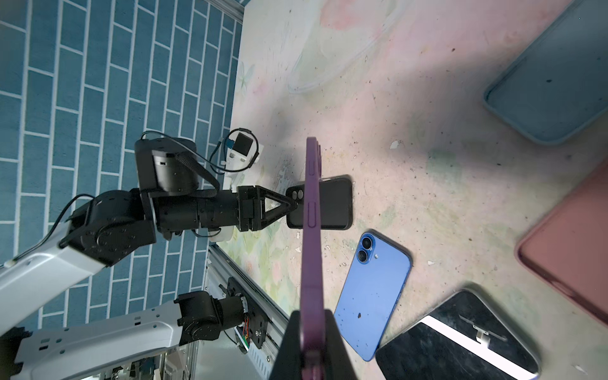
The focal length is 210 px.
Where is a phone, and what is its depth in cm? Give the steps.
Position in the image: (381, 265)
Opposite edges: (349, 345), (389, 242)
Span in the image = √((389 − 349)² + (345 − 242)²) = 110 px
Physical span ≈ 14.7 cm
Depth = focal length × physical span / span in the image = 210 × 14.7 / 110 = 28.1 cm
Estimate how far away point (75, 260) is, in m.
0.228
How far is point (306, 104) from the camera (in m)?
0.412
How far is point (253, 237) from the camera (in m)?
0.529
